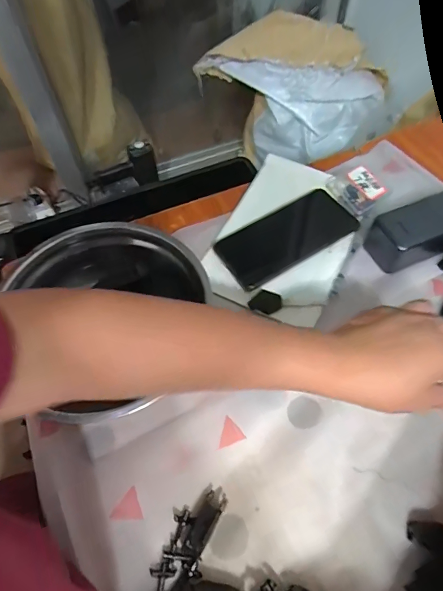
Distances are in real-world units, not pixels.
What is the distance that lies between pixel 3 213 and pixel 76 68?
48.3cm

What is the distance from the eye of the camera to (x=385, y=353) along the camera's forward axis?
258 mm

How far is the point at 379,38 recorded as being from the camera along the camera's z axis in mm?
1160

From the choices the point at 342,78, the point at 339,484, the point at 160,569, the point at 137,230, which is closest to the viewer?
the point at 160,569

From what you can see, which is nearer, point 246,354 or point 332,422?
point 246,354

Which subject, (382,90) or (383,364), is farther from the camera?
(382,90)

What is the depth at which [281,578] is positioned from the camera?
302 mm

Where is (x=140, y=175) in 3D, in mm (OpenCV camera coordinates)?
(-237, -351, 1143)

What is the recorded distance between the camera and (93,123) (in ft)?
3.624

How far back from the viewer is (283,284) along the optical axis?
0.436 metres

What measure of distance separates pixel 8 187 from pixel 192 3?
0.867 m

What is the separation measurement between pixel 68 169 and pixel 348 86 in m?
0.991

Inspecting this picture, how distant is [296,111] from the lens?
38.69 inches

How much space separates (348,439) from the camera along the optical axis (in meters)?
0.352

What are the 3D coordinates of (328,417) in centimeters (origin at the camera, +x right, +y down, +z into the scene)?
(10.0, 11.3, 35.9)

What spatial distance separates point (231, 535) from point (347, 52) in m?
1.009

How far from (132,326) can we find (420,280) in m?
0.341

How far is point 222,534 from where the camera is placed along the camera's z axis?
0.317 m

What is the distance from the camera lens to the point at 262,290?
0.427 meters

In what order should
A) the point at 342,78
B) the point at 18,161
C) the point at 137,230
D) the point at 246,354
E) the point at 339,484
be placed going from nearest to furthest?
the point at 246,354
the point at 339,484
the point at 137,230
the point at 342,78
the point at 18,161

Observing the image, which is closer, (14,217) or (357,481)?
(357,481)

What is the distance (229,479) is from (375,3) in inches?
50.19

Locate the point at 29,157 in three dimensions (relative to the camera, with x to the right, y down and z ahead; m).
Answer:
(-0.668, -0.477, 1.362)
